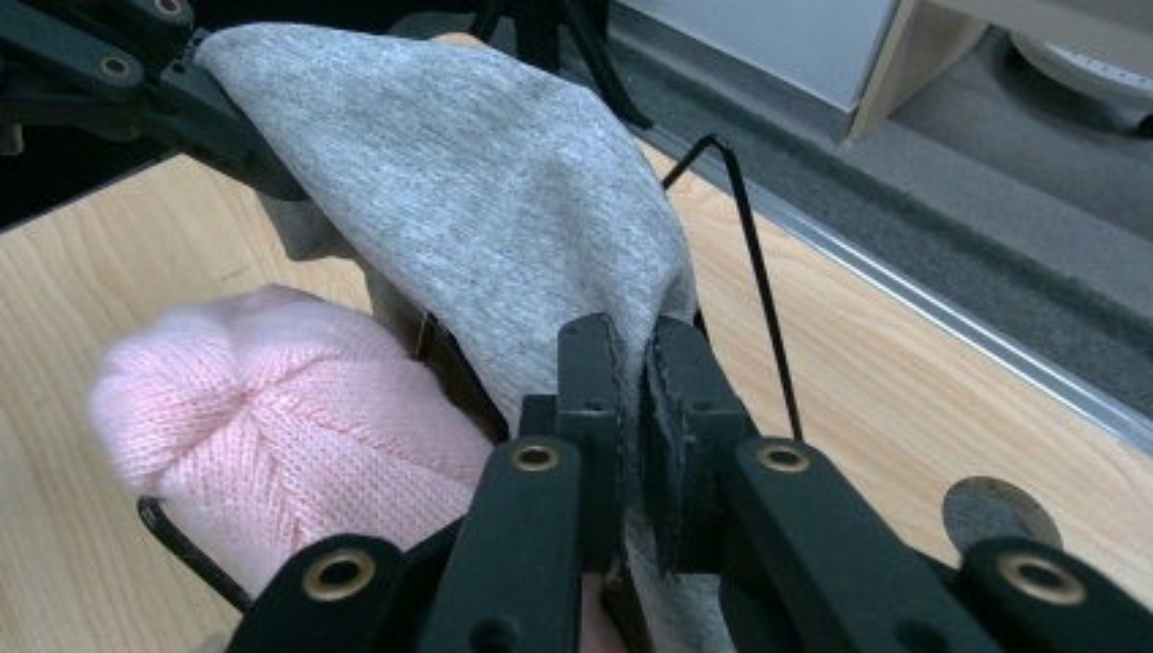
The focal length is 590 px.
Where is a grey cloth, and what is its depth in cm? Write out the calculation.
Location: (469, 167)
Edge pixels: (386, 275), (543, 73)
Size in the image = √((543 − 386)² + (275 − 73)²) = 256 px
Real size ≈ 5.0 cm
Depth = focal length × real size ÷ size in the image = 590 × 5.0 ÷ 256 = 11.5 cm
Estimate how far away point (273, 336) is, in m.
0.114
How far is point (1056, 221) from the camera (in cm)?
116.4
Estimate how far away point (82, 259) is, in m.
0.391
